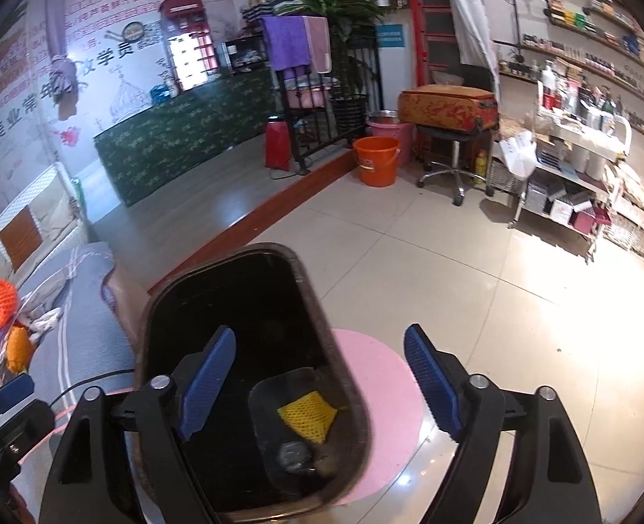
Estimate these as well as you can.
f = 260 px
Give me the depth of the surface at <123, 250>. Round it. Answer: The surface at <123, 250> sits about 133 cm away.
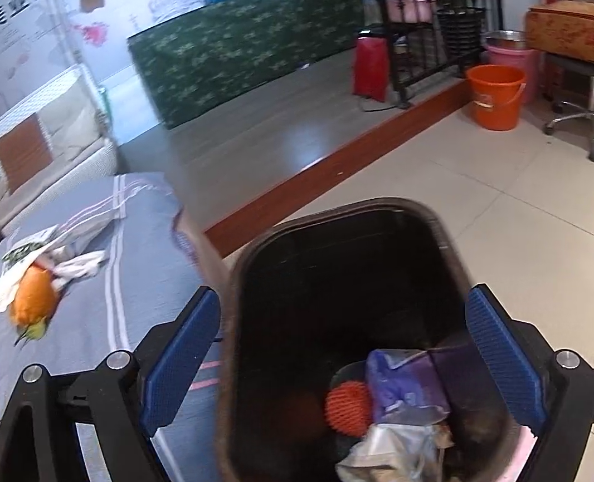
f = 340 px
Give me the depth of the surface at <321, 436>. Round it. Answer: The surface at <321, 436> sits about 39 cm away.
